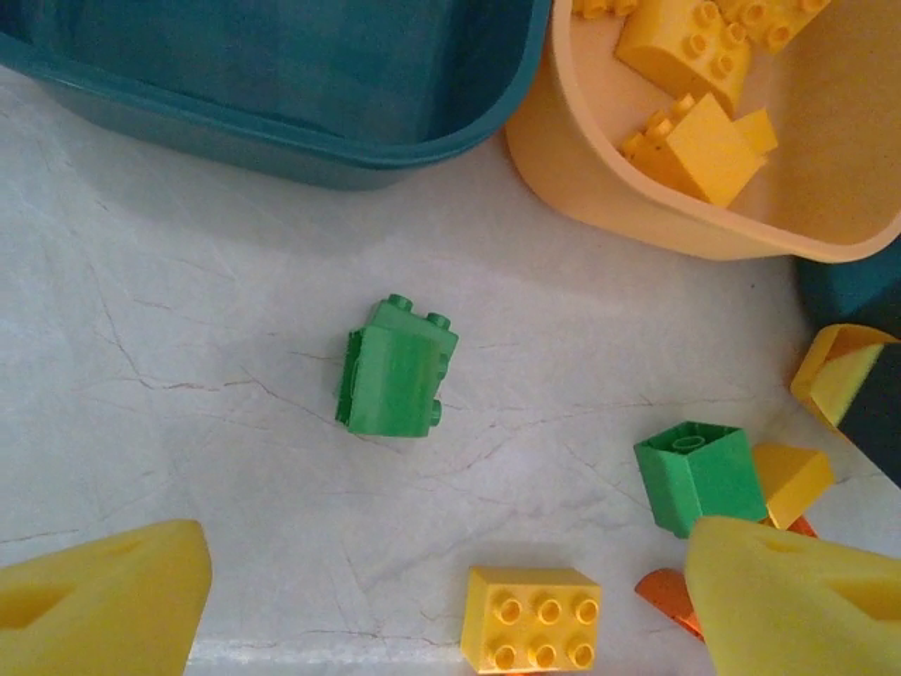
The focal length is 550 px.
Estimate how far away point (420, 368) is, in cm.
17.2
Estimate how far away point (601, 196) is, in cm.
19.1
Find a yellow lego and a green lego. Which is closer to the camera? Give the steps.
Yellow lego: pixel (534, 617), depth ≈ 20.0 cm
Green lego: pixel (397, 366), depth ≈ 16.6 cm
Comparison: 16.6 < 20.0
Closer to the camera: green lego
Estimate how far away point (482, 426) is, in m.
0.219
